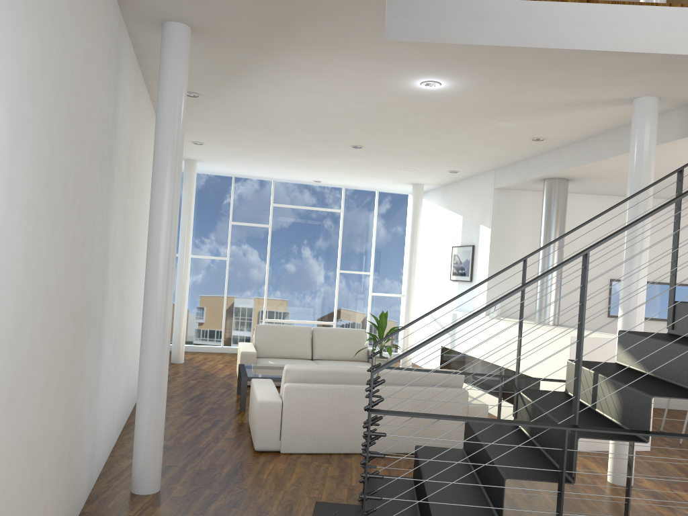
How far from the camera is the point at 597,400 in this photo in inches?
102

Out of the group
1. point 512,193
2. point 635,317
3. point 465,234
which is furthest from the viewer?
point 465,234

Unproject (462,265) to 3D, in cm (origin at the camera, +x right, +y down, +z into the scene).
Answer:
(138, -9, 694)

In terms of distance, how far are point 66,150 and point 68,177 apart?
3.9 inches

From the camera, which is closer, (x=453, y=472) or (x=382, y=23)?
(x=453, y=472)

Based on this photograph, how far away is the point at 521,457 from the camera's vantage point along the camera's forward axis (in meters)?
2.39

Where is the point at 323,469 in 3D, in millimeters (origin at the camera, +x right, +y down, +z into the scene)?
(-124, 1182, 3598)

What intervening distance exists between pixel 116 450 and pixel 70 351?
5.31ft

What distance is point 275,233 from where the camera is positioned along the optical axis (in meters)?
8.29

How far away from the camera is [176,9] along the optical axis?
287 cm

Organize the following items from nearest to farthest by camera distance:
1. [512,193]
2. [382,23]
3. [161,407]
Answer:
1. [382,23]
2. [161,407]
3. [512,193]

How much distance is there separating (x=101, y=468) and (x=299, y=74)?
2.59 metres

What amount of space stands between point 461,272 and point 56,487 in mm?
5369

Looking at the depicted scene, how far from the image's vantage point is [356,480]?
344cm

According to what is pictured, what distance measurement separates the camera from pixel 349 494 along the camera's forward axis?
3.21 m

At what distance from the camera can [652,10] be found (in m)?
3.00

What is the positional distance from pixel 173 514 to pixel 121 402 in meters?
1.43

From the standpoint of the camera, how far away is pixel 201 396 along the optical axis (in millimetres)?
5365

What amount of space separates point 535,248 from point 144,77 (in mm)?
4234

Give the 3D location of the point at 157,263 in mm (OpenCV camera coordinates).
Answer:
(-944, -53, 3017)

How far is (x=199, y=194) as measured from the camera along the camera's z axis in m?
8.05

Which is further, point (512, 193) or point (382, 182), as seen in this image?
point (382, 182)

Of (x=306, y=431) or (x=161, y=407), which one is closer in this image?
(x=161, y=407)
